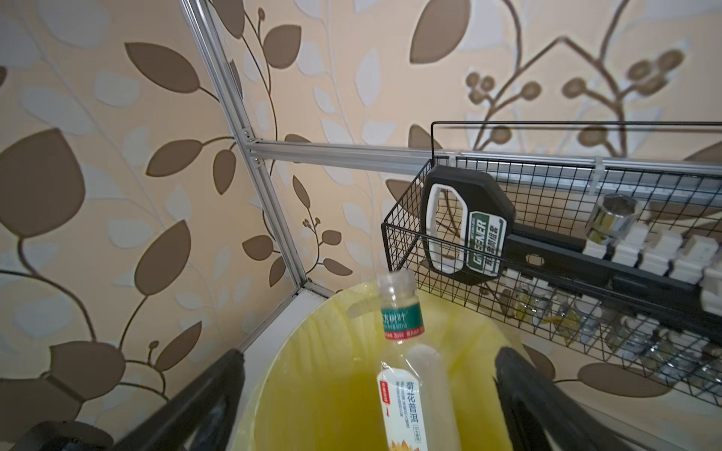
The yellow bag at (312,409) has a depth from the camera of thirty-one centimetres.
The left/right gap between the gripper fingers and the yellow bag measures seven centimetres to the left.
